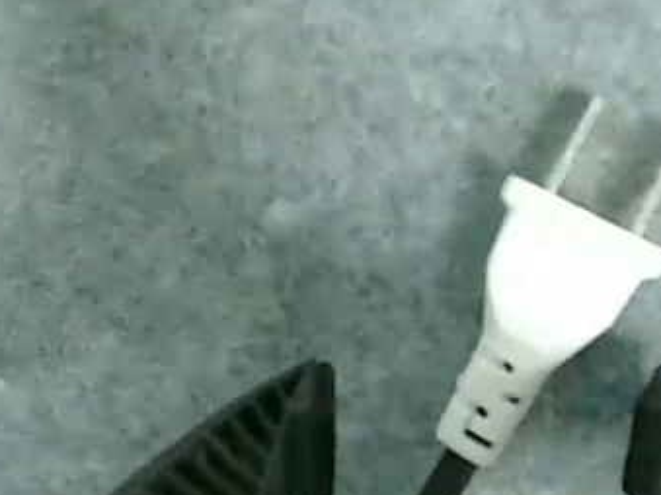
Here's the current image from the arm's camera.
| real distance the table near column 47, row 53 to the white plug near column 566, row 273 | 10.1 centimetres. |
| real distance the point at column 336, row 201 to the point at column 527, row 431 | 4.7 centimetres. |
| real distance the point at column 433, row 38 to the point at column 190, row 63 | 4.3 centimetres. |
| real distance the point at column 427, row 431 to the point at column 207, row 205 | 5.3 centimetres. |
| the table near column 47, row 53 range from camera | 16.1 centimetres. |
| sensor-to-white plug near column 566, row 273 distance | 11.7 centimetres. |
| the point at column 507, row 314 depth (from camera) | 12.1 centimetres. |
